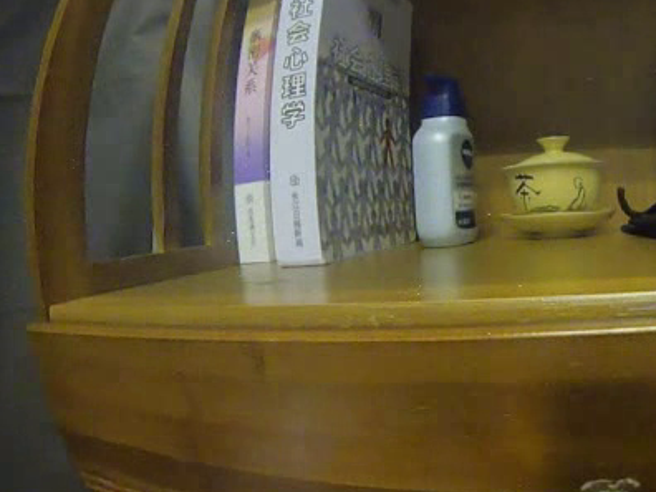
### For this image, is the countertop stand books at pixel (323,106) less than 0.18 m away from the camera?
No.

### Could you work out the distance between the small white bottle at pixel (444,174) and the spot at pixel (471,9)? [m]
The direct distance between the small white bottle at pixel (444,174) and the spot at pixel (471,9) works out to 0.250 m.

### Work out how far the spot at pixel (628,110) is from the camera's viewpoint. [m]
The camera is separated from the spot at pixel (628,110) by 0.421 m.

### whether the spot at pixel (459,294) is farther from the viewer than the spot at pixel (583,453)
Yes.

